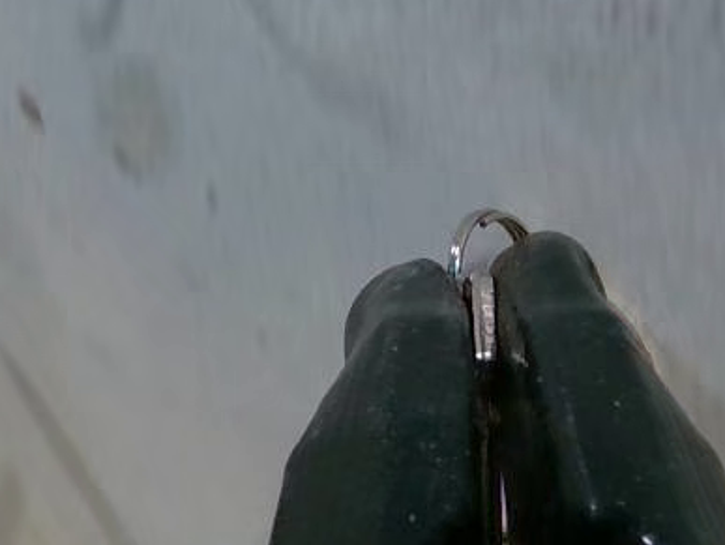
- Give me the depth of the spot at (461, 431). Measure in centimetres.
- 6 centimeters.
- Give me the depth of the spot at (250, 180). Measure in centimetres.
- 14 centimeters.
- Give me the depth of the spot at (364, 336). Measure in centimetres.
- 8 centimeters.
- Give me the depth of the spot at (169, 145). Measure in centimetres.
- 16 centimeters.
